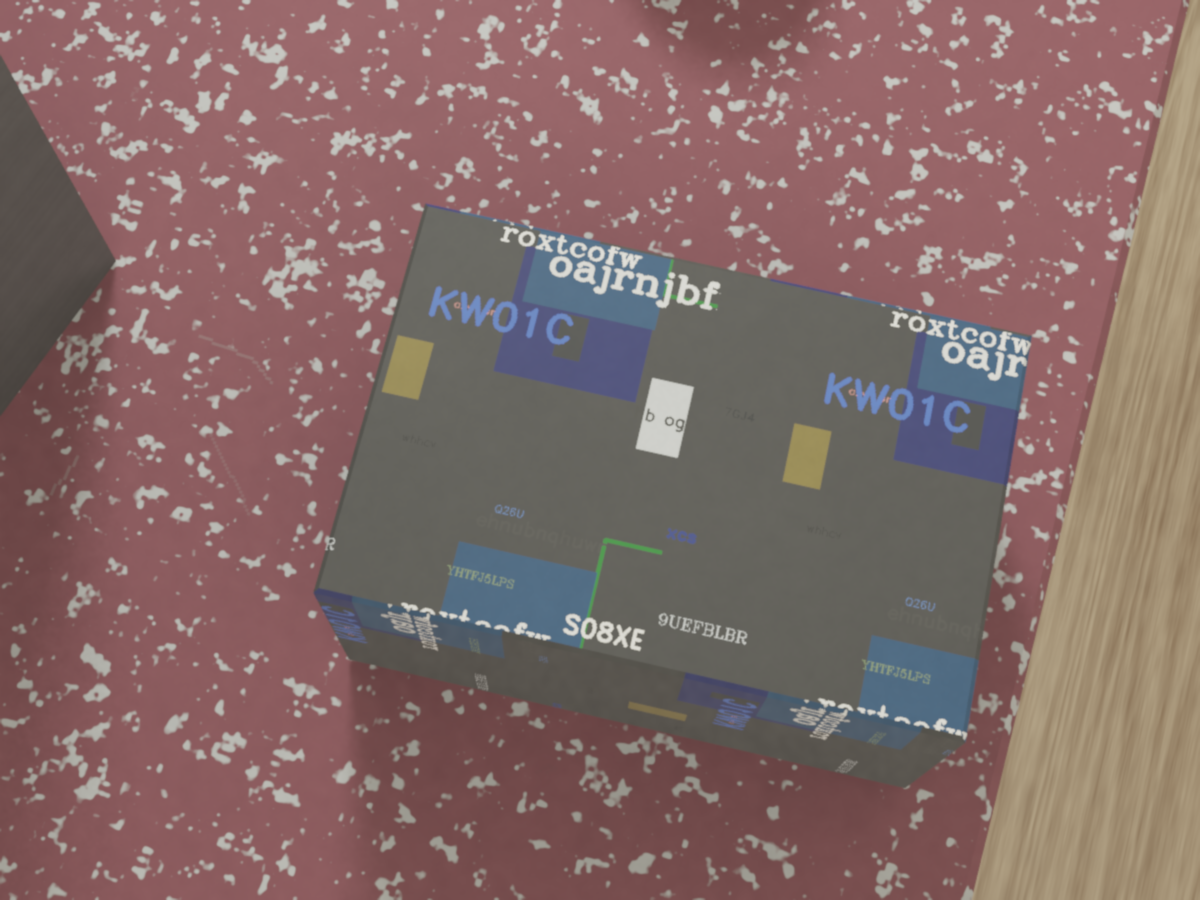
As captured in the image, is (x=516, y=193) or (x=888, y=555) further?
(x=516, y=193)

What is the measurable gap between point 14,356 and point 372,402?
0.086m

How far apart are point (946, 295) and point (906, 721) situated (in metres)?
0.109

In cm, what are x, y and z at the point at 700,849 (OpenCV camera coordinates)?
(1.8, 7.1, 32.0)

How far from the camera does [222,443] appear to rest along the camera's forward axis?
342mm

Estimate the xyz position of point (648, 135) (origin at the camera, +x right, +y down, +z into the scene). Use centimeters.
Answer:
(1.0, -6.4, 36.5)

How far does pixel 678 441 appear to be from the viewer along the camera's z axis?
11.38 inches

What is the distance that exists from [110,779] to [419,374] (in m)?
0.097

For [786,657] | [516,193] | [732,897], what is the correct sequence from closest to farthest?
[786,657], [732,897], [516,193]

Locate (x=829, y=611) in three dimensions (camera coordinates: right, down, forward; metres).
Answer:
(0.036, 0.025, 0.281)

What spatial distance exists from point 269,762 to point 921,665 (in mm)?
120

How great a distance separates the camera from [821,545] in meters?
0.284

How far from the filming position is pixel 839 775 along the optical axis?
0.325 m

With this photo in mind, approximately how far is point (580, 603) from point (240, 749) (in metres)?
0.081

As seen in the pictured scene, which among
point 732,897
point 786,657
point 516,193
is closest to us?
point 786,657

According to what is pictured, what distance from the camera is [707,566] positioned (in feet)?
0.927

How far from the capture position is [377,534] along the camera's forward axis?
28.3 cm

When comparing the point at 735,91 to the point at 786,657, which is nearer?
the point at 786,657

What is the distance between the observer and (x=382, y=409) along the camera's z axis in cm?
29.0

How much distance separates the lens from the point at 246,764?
1.060 feet

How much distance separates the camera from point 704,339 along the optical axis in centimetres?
29.5

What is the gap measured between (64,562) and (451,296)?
0.096 metres
